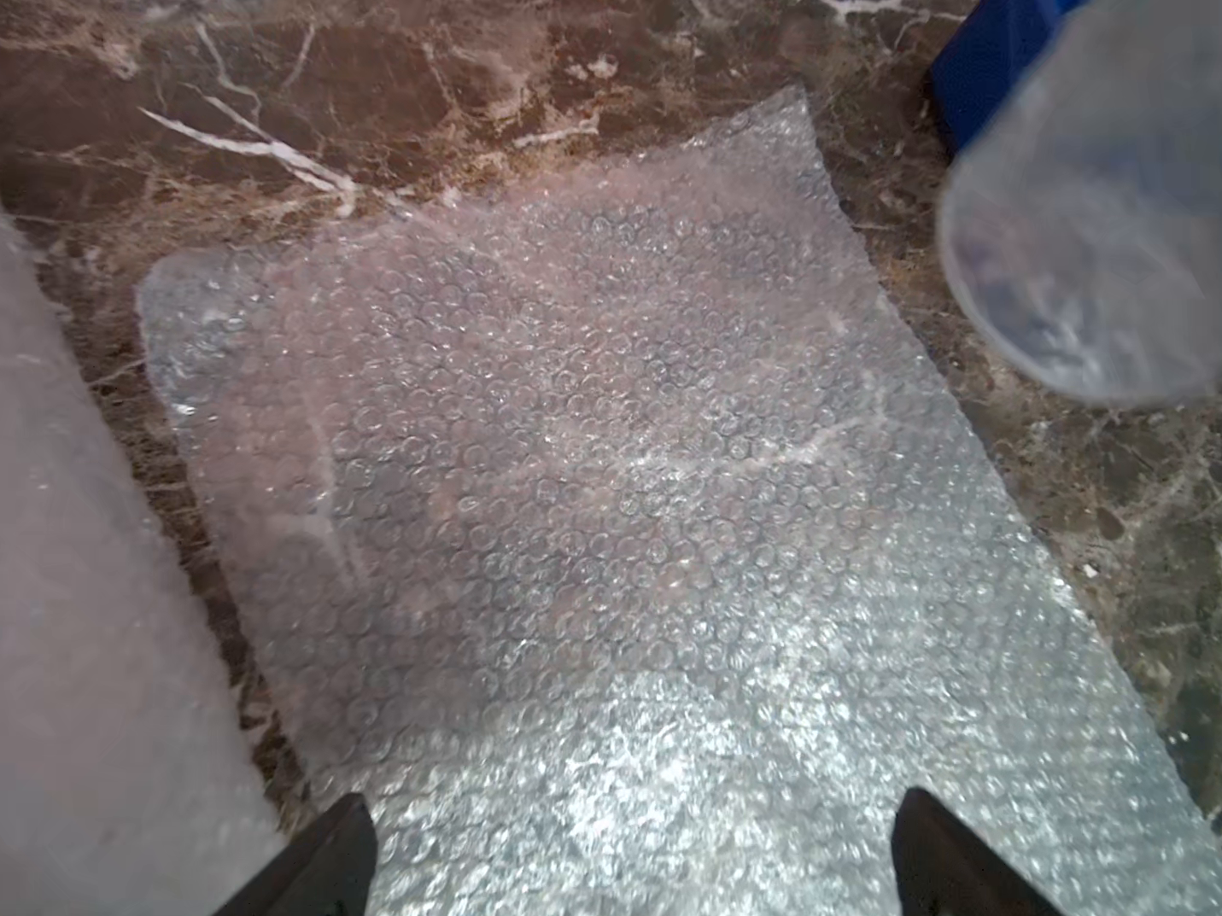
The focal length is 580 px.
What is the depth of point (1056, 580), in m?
0.270
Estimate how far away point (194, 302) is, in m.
0.205
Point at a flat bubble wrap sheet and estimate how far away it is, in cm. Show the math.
Pixel: (622, 532)
Opposite edges: (306, 775), (1018, 511)
Apparent size = sqrt((1018 - 306)^2 + (775 - 511)^2) = 759 px
Physical size ≈ 30.9 cm
Depth = focal length * physical size / apparent size = 580 * 30.9 / 759 = 23.6 cm
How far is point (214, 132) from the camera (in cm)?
22.4
